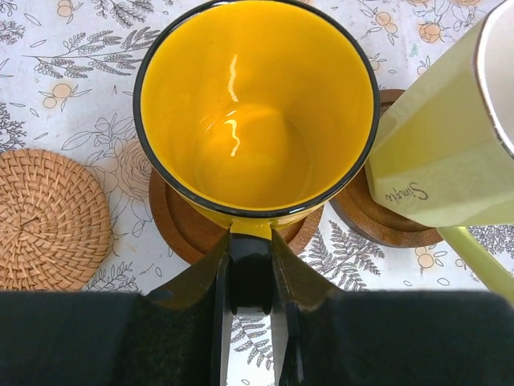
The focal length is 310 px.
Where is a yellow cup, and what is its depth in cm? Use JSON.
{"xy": [257, 112], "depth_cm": 17.0}
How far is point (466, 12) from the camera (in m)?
0.249
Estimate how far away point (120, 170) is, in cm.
19.9
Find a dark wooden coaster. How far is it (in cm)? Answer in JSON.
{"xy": [181, 229], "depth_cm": 18.7}
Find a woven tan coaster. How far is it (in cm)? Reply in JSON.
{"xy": [48, 217], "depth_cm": 18.4}
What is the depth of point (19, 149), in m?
0.190
